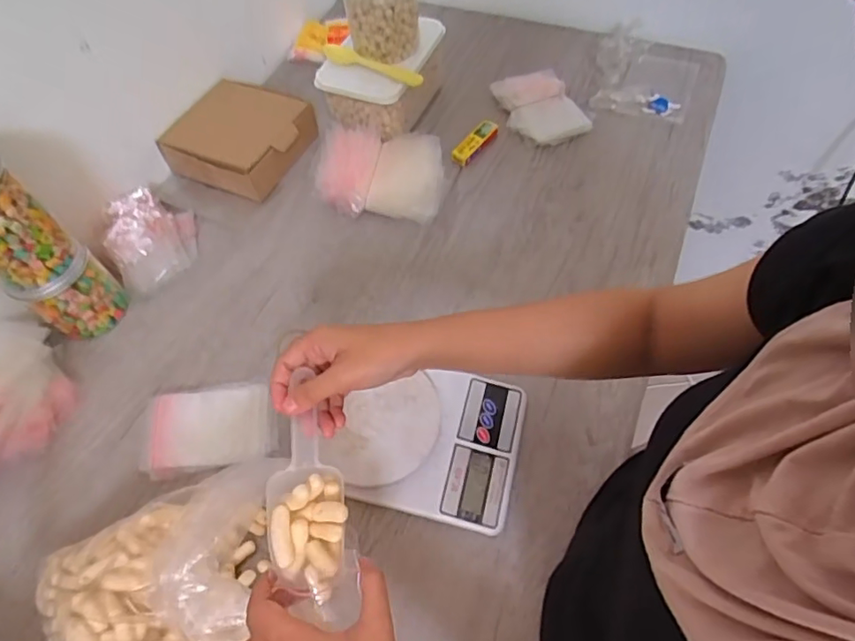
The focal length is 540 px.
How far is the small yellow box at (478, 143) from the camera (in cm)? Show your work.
Endpoints: (454, 161), (494, 122)
Physical size: about 8.4 cm
Size in the image = sqrt((494 - 454)^2 + (161 - 122)^2) = 56 px
Depth = focal length * physical size / size in the image = 540 * 8.4 / 56 = 81.0 cm
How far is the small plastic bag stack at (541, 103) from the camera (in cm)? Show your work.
Endpoints: (525, 74), (557, 144)
Physical size: about 12.0 cm
Size in the image = sqrt((557 - 525)^2 + (144 - 74)^2) = 77 px
Depth = focal length * physical size / size in the image = 540 * 12.0 / 77 = 84.2 cm
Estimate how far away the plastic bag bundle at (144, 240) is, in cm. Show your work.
Endpoints: (144, 187), (144, 294)
Physical size: about 14.0 cm
Size in the image = 294 - 187 = 107 px
Depth = focal length * physical size / size in the image = 540 * 14.0 / 107 = 70.7 cm
